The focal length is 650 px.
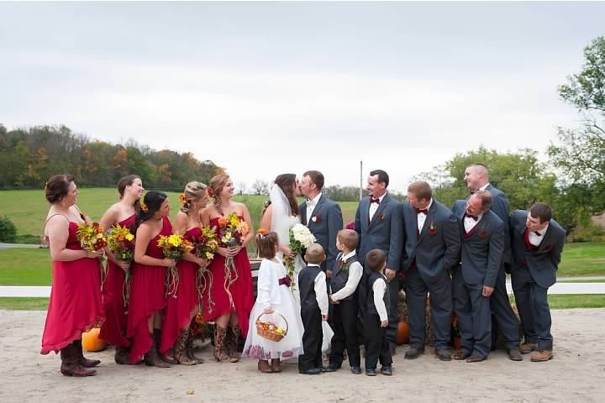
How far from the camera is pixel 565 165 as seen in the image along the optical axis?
38250 millimetres

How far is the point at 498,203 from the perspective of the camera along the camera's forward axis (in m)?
8.49

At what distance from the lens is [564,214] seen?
40188 mm

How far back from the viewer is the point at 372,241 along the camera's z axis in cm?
877

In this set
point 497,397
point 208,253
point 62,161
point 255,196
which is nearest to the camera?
point 497,397

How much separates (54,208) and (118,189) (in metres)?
0.88

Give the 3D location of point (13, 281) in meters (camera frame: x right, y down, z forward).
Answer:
(-11.16, 3.09, 24.91)

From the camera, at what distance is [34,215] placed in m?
50.9

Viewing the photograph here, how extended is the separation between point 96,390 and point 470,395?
155 inches

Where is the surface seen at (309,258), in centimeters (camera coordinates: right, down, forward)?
(8, 66, 757)

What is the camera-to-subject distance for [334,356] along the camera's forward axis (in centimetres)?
784

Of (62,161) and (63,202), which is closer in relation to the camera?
(63,202)

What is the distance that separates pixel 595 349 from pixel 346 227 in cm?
386

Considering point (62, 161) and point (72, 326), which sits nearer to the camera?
point (72, 326)

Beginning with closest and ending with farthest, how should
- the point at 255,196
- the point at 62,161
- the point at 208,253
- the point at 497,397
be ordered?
the point at 497,397 < the point at 208,253 < the point at 255,196 < the point at 62,161

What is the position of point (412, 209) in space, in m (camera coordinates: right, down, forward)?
(1.48, 0.11, 8.62)

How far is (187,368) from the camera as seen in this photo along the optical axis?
793 cm

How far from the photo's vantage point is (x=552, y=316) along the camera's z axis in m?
12.0

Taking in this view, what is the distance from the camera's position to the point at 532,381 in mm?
7203

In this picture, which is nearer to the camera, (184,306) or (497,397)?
(497,397)

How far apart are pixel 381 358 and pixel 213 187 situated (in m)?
3.02

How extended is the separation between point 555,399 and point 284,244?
3763mm

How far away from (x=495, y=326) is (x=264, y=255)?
3.43 m
